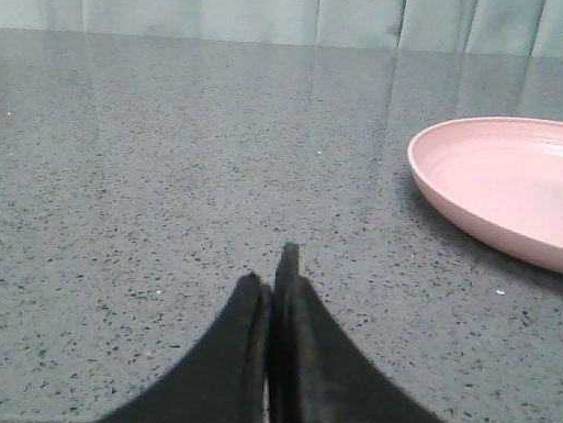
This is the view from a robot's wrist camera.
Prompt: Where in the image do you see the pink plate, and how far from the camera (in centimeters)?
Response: (531, 196), 34.2 cm

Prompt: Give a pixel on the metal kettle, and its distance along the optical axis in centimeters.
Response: I can't spot any metal kettle.

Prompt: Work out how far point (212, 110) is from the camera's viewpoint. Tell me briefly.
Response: Roughly 47.7 cm.

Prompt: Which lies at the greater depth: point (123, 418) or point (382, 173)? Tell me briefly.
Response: Point (382, 173) lies farther out.

